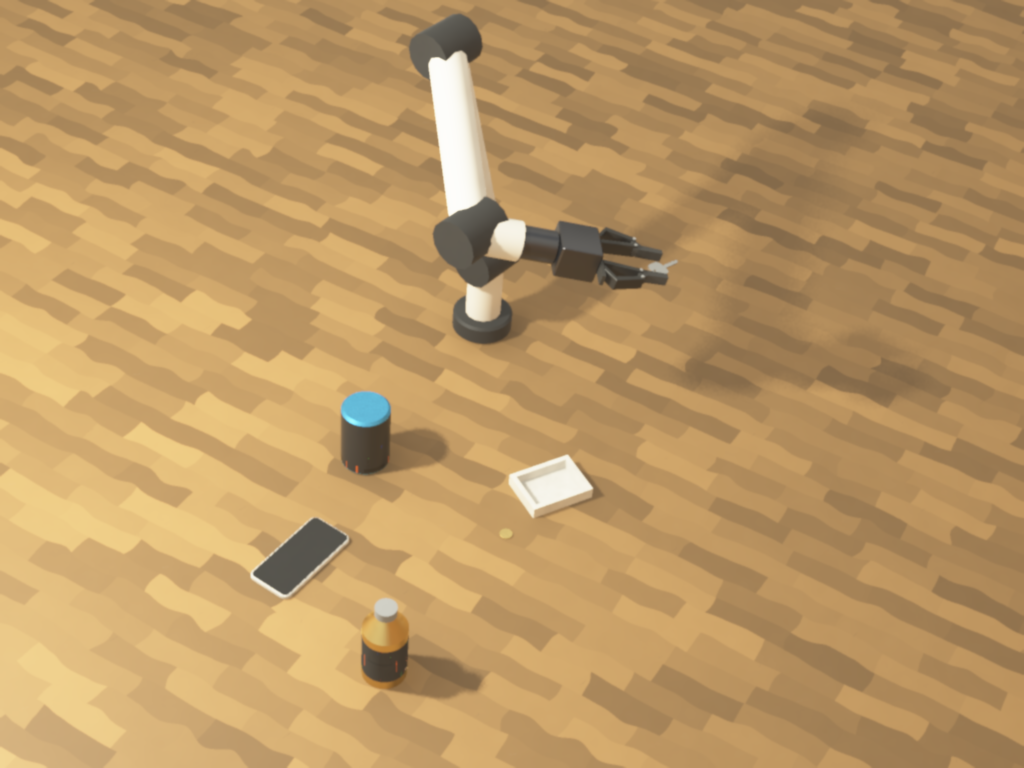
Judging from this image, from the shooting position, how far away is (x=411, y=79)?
3.251 meters

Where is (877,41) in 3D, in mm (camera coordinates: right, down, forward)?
(776, -727, 3485)

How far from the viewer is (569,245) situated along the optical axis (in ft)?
7.582

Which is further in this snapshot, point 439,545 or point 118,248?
point 118,248

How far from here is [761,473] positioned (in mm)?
2533

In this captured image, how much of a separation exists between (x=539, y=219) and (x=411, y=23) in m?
0.685

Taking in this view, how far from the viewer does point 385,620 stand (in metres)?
2.116

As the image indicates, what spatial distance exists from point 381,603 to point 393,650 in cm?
6.6

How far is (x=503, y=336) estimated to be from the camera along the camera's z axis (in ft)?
8.878

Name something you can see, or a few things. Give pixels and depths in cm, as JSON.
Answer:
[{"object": "phone", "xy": [299, 558], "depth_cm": 233.3}, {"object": "tray", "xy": [550, 486], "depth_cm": 247.7}]

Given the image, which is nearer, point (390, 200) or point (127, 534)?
point (127, 534)

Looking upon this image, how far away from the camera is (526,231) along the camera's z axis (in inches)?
90.94

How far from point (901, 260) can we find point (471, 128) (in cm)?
96.8

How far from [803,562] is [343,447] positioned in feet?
2.298

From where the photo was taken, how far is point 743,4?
139.99 inches

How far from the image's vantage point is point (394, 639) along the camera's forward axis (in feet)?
6.983

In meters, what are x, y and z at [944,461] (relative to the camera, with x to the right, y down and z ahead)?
(0.680, 0.122, 2.582)

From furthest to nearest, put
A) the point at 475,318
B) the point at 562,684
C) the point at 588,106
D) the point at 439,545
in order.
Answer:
the point at 588,106 > the point at 475,318 > the point at 439,545 > the point at 562,684
